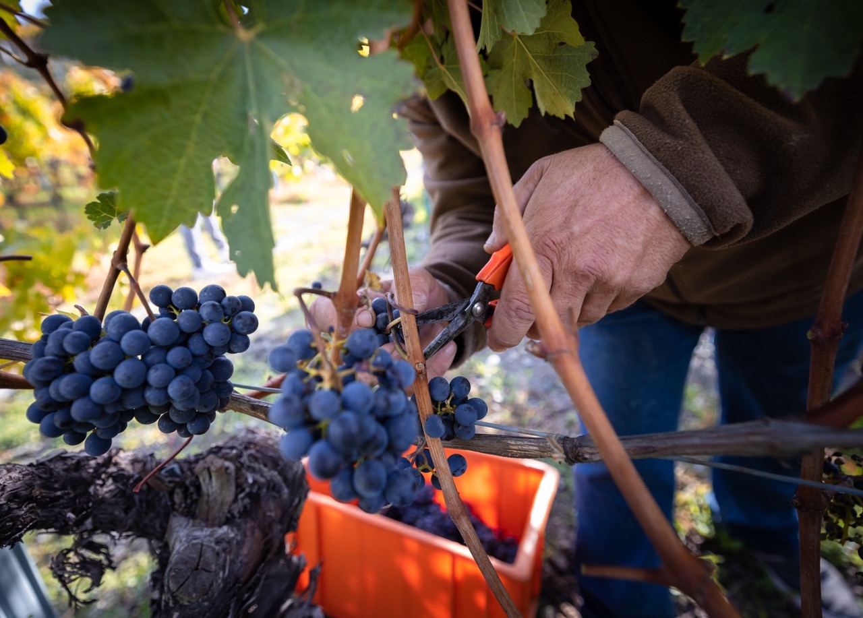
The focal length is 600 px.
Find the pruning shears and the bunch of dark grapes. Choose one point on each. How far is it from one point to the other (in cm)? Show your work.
Pruning shears: at (470, 304), depth ≈ 40.6 cm
Bunch of dark grapes: at (139, 368), depth ≈ 32.1 cm
Difference across the image ≈ 18.7 cm
Depth difference = 40.6 − 32.1 = 8.5 cm
Straight-line distance = √(difference across the image² + depth difference²) = √(18.7² + 8.5²) = 20.5 cm
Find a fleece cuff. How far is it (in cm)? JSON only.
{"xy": [659, 184], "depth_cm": 38.5}
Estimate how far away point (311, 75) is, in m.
0.27
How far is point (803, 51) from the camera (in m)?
0.27
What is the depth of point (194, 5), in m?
0.27
